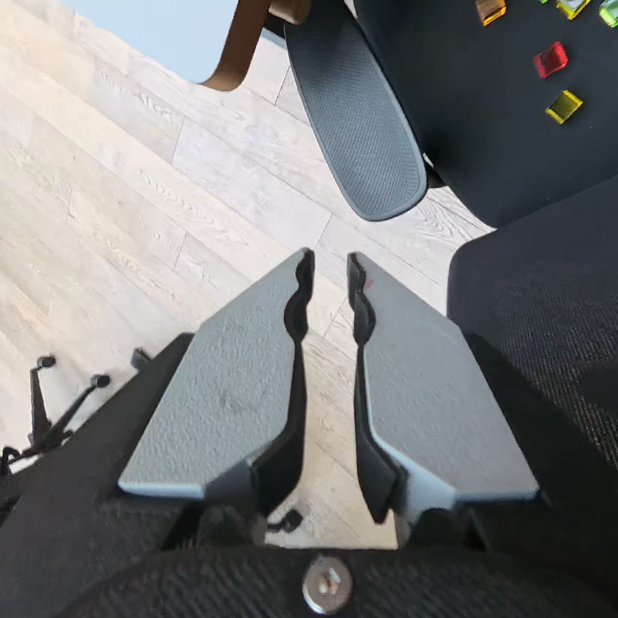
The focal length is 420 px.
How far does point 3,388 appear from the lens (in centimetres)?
239.3

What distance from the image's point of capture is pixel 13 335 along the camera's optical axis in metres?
2.205

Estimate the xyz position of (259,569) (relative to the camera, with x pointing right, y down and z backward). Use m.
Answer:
(-0.006, 0.032, -0.053)

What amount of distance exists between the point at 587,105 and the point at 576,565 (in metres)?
0.550

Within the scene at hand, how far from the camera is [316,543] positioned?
1.453 meters

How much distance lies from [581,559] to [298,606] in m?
0.038

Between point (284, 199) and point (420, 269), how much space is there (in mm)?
445

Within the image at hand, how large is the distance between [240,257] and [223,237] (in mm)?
88

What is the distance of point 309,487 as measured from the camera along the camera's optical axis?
1413mm

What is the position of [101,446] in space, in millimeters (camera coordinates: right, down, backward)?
(-35, 23, -74)

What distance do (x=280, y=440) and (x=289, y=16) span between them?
374mm

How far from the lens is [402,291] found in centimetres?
10.8

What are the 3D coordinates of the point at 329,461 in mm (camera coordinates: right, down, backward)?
(70, 480, -1341)

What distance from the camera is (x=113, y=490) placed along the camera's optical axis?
0.220 feet

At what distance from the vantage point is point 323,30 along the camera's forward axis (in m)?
0.407

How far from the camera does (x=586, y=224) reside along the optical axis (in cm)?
27.3

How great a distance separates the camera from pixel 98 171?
5.195ft
